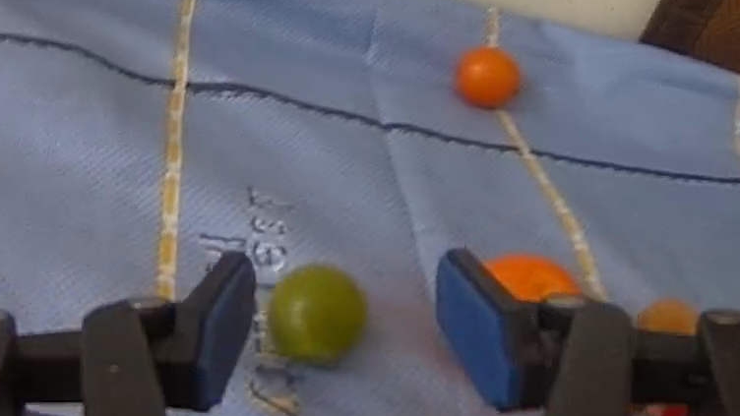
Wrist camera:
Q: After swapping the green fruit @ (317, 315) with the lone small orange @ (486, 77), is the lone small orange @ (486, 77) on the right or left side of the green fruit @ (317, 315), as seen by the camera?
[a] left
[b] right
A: [a] left
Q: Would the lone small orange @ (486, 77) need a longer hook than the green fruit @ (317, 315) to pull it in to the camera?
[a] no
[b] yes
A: [b] yes
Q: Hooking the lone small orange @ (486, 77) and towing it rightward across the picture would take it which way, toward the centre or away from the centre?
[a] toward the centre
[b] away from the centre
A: [b] away from the centre
